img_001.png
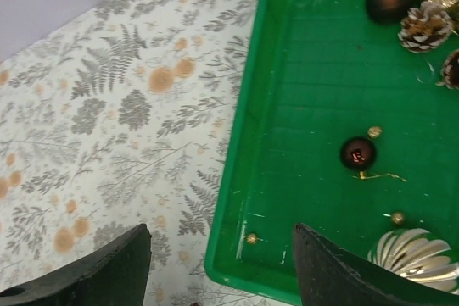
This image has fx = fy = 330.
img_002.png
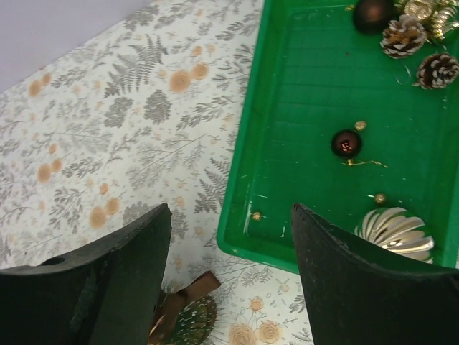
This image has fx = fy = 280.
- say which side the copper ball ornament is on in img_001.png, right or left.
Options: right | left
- right
